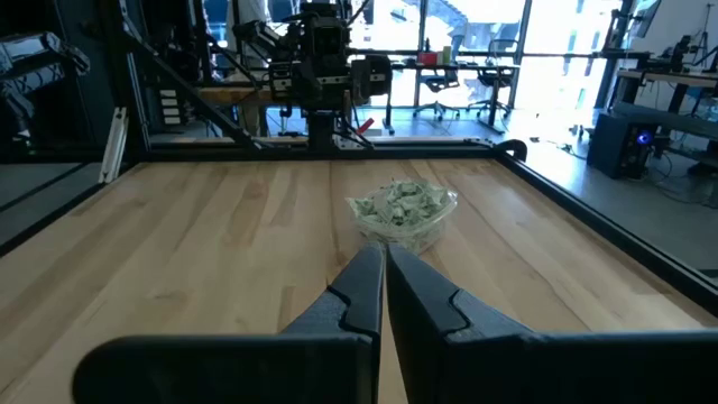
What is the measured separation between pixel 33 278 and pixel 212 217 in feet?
0.644

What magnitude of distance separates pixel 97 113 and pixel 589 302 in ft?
7.294

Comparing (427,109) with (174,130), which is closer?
(174,130)

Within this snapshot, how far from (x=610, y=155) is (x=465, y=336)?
3604mm

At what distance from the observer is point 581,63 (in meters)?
4.287

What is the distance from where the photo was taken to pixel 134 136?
2.270 feet

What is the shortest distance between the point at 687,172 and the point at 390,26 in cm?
332.5

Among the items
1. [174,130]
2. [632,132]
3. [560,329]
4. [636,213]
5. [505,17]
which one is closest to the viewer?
[560,329]

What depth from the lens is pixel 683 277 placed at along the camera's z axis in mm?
366

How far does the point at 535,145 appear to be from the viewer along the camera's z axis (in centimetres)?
391.9

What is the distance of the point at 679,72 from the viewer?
2.871 m

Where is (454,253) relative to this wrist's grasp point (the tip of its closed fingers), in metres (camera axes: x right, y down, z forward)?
(0.106, 0.042, 0.320)

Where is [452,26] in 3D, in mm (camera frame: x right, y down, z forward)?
(1163, -2101, 4377)

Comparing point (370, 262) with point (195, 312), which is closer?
point (370, 262)

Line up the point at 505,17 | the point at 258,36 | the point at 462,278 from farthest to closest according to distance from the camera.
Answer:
the point at 505,17 → the point at 258,36 → the point at 462,278

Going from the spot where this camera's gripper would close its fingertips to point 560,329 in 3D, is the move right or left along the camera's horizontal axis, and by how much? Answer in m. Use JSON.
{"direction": "right", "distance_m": 0.167}

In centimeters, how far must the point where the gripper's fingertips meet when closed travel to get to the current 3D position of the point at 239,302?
27.4

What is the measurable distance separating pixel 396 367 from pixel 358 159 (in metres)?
0.521

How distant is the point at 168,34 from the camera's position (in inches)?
69.38

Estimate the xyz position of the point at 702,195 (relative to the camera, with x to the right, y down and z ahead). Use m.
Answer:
(2.555, -0.040, 2.668)

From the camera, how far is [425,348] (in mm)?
71

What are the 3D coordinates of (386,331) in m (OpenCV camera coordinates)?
(0.026, 0.111, 0.311)

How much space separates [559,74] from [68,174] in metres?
5.100

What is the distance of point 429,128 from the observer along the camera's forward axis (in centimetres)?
424.8

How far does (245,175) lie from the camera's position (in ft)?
2.159

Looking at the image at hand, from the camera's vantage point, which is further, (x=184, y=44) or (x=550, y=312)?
(x=184, y=44)

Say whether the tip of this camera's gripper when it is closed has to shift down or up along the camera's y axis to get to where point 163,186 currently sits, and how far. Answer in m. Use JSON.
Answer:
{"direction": "up", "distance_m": 0.042}
